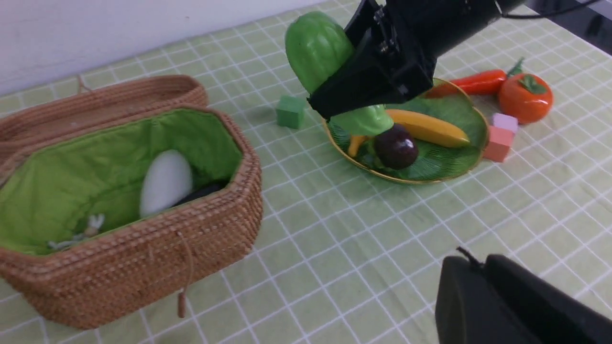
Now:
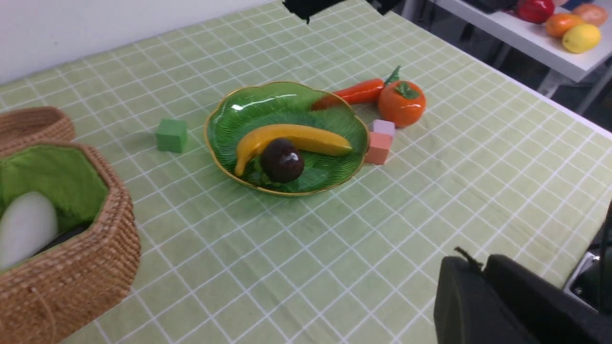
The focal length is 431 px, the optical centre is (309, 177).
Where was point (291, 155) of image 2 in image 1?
[406, 141]
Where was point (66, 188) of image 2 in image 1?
[202, 149]
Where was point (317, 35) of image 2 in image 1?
hidden
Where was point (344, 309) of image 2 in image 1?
hidden
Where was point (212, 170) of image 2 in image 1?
[326, 149]
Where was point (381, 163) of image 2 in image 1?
[500, 161]
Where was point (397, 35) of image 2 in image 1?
[519, 24]
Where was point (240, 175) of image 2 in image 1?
[353, 156]
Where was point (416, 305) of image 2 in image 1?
hidden
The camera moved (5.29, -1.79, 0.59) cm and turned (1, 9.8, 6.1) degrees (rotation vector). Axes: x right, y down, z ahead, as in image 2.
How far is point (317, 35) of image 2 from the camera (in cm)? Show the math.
Match in image 1: hidden, so can't triangulate
Depth by eye: about 95.8 cm
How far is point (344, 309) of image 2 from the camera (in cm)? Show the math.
Match in image 1: hidden, so can't triangulate
Depth by eye: about 51.8 cm
